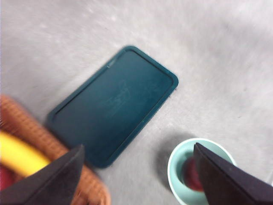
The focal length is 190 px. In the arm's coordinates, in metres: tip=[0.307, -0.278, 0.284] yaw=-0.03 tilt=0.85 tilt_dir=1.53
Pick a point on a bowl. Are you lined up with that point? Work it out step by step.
Bowl: at (179, 160)
Going straight down, the gripper lands at: (139, 187)
Gap right in the picture ≈ 0.078 m
Gap up in the picture ≈ 0.047 m
Picture right, in the arm's axes = (cos(yaw), sin(yaw)) = (cos(-0.03), sin(-0.03)) = (1.000, -0.030)
Picture up, in the arm's axes = (-sin(yaw), cos(yaw)) = (0.030, 1.000)
Move = gap right × picture right + gap up × picture up = 0.078 × (1.000, -0.030) + 0.047 × (0.030, 1.000) = (0.079, 0.045) m
New position = tip + move = (0.307, -0.278) + (0.079, 0.045) = (0.386, -0.233) m
Length of the move = √(0.079² + 0.045²) = 0.091 m
Lined up (within 0.02 m)? 0.091 ≥ 0.02, so no
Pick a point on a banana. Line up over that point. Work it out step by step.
Banana: at (19, 156)
Going straight down, the gripper lands at: (139, 187)
Gap right in the picture ≈ -0.194 m
Gap up in the picture ≈ 0.042 m
Picture right, in the arm's axes = (cos(yaw), sin(yaw)) = (cos(-0.03), sin(-0.03)) = (1.000, -0.030)
Picture up, in the arm's axes = (-sin(yaw), cos(yaw)) = (0.030, 1.000)
Move = gap right × picture right + gap up × picture up = -0.194 × (1.000, -0.030) + 0.042 × (0.030, 1.000) = (-0.193, 0.048) m
New position = tip + move = (0.307, -0.278) + (-0.193, 0.048) = (0.114, -0.230) m
Length of the move = √((-0.193)² + 0.048²) = 0.199 m
Lined up already (within 0.02 m)? 0.199 ≥ 0.02, so no
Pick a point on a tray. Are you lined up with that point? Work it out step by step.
Tray: at (115, 103)
Going straight down, the gripper lands at: (139, 187)
Gap right in the picture ≈ -0.050 m
Gap up in the picture ≈ 0.165 m
Picture right, in the arm's axes = (cos(yaw), sin(yaw)) = (cos(-0.03), sin(-0.03)) = (1.000, -0.030)
Picture up, in the arm's axes = (-sin(yaw), cos(yaw)) = (0.030, 1.000)
Move = gap right × picture right + gap up × picture up = -0.050 × (1.000, -0.030) + 0.165 × (0.030, 1.000) = (-0.045, 0.167) m
New position = tip + move = (0.307, -0.278) + (-0.045, 0.167) = (0.262, -0.111) m
Length of the move = √((-0.045)² + 0.167²) = 0.173 m
Lined up (within 0.02 m)? 0.173 ≥ 0.02, so no
